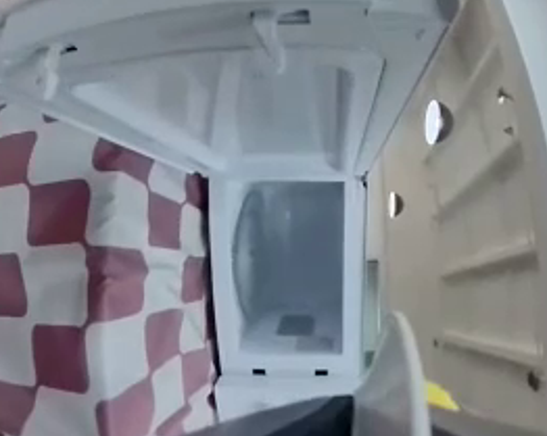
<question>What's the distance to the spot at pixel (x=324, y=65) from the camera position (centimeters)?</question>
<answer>15.2 cm</answer>
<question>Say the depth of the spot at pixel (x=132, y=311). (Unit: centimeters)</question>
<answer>32.1 cm</answer>
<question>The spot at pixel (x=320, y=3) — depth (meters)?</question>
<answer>0.108 m</answer>
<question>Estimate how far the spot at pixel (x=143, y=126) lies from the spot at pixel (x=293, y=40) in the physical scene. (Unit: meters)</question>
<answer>0.166 m</answer>
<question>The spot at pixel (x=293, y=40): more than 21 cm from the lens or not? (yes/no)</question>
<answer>no</answer>
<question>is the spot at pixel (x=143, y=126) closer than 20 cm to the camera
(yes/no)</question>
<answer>no</answer>
